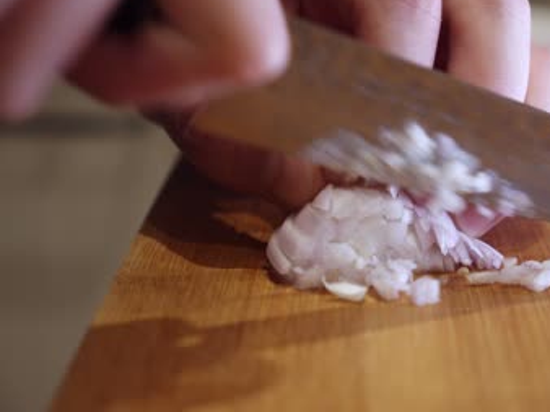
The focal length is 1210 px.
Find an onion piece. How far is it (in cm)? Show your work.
Location: (345, 290)
Endpoints: (323, 284), (366, 293)
Size in pixels = sqrt((366 - 323)**2 + (293 - 284)**2) = 44 px
Physical size ~ 1.1 cm
Distance from the camera = focal length * physical size / size in pixels = 1210 * 1.1 / 44 = 30.2 cm
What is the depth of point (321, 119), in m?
0.28
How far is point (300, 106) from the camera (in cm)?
27.4
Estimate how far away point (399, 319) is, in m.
0.29
